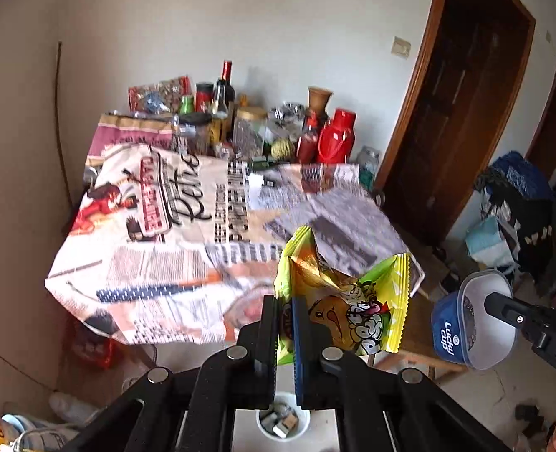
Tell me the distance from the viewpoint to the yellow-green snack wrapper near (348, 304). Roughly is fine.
5 inches
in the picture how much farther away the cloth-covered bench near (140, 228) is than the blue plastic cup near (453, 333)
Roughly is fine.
13 inches
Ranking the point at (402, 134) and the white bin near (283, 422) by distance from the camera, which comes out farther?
the point at (402, 134)
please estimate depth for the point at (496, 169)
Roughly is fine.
47 inches
